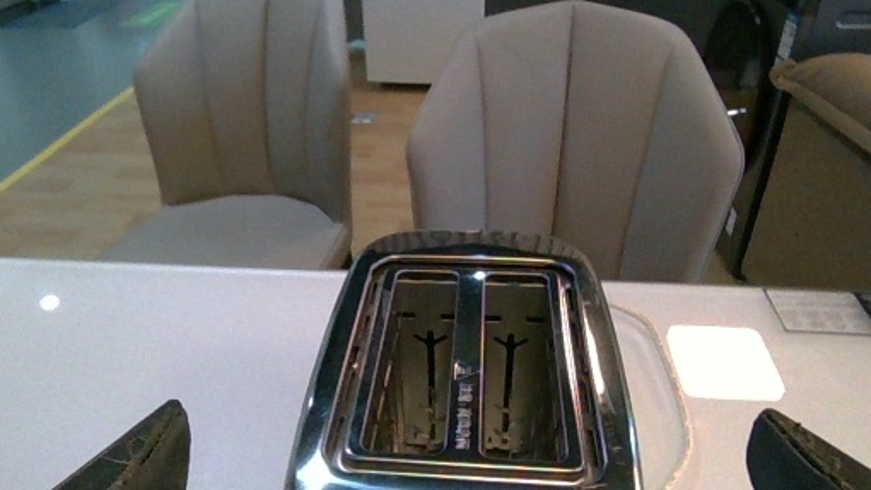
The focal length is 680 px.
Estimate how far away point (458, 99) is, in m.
1.030
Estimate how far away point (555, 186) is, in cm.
112.4
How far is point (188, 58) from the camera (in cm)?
140.2
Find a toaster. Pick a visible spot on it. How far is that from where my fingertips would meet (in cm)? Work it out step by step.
Where the fingertips would meet: at (464, 430), depth: about 10.0 cm
Toaster: at (467, 460), depth: about 28.7 cm
Ahead = object depth - fingertip depth = 28.7 - 10.0 = 18.7 cm
Right of the fingertips: about 1.6 cm
Down from the fingertips: about 5.4 cm
Distance = sqrt(ahead^2 + right^2 + down^2) = sqrt(18.7^2 + 1.6^2 + 5.4^2) = 19.5 cm
